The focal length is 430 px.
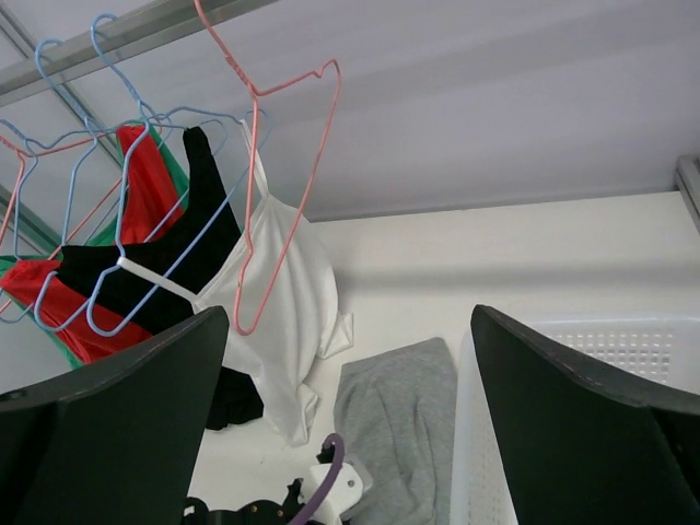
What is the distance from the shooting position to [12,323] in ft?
2.426

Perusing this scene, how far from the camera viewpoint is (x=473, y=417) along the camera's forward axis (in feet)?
1.456

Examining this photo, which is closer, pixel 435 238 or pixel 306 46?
pixel 306 46

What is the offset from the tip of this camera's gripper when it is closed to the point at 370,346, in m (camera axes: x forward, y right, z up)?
(0.522, 0.031, -0.105)

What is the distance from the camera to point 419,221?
0.832m

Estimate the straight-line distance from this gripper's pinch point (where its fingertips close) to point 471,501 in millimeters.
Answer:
339

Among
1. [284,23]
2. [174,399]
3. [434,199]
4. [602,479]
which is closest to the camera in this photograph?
[602,479]

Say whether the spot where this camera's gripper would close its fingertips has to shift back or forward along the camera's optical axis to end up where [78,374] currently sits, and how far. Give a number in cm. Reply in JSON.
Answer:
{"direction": "back", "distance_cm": 6.0}

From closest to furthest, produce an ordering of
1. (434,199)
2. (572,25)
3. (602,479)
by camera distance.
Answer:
(602,479) < (572,25) < (434,199)

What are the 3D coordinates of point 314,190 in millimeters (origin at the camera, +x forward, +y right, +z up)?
(926, -80, 168)

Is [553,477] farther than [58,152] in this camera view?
No

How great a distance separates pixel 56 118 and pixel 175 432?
3.310 feet

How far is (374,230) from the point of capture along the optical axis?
33.88 inches

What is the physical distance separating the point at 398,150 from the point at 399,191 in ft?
0.319

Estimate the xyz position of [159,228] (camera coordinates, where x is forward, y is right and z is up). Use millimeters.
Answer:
(710, -321, 67)

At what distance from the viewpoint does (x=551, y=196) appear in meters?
0.776

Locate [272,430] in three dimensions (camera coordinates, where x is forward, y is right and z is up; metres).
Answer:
(0.628, -0.116, -0.240)

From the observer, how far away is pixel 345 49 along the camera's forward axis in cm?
67.8

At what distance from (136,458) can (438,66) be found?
694 millimetres

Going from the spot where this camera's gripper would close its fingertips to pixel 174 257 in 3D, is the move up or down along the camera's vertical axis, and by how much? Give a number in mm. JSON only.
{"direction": "up", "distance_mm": 31}

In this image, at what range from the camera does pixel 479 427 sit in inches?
17.75

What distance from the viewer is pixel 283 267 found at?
0.618 metres

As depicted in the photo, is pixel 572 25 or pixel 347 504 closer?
pixel 347 504

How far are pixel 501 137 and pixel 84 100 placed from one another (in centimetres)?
84.4

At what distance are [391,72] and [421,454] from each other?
0.570 metres

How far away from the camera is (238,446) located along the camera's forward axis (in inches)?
24.80

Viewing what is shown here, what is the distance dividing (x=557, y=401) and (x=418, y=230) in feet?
2.421
